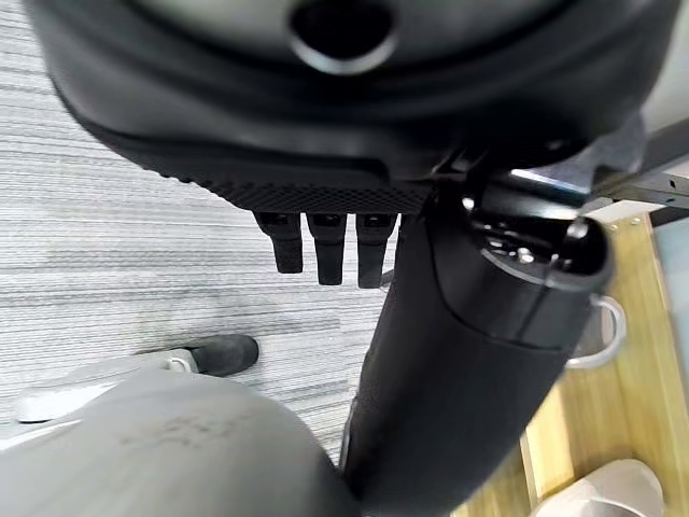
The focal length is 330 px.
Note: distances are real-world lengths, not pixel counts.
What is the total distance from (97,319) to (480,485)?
1.890 ft

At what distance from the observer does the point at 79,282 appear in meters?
0.47

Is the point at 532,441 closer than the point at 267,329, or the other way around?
the point at 532,441

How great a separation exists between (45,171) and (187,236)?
0.21 metres

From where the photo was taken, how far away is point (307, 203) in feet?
0.27

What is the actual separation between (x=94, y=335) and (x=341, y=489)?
54.6 centimetres

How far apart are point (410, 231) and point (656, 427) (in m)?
0.61

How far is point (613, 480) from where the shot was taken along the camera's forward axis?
15.35 inches

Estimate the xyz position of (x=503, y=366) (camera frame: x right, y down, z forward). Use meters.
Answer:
(0.024, 0.016, 0.055)

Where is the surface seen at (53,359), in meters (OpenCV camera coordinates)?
(-0.429, 0.123, 0.455)

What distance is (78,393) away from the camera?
0.23 meters

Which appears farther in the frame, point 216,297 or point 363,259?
point 216,297

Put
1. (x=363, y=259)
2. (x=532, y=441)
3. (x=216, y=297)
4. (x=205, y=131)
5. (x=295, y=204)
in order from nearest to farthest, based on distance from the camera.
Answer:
(x=205, y=131) < (x=295, y=204) < (x=363, y=259) < (x=532, y=441) < (x=216, y=297)

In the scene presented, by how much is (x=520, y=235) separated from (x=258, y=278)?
21.44 inches

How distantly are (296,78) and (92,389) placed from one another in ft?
0.93

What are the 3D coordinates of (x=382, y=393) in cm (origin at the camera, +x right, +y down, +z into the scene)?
(0.5, 2.6, 6.9)

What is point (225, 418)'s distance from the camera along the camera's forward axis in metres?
0.11

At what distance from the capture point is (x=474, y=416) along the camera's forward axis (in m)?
0.06

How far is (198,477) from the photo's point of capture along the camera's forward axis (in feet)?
0.28

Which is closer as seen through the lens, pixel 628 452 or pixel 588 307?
pixel 588 307

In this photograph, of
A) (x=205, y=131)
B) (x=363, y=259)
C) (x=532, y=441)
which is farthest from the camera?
(x=532, y=441)

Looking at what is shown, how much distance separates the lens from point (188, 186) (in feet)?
1.76

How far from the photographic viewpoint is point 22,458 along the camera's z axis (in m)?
0.09
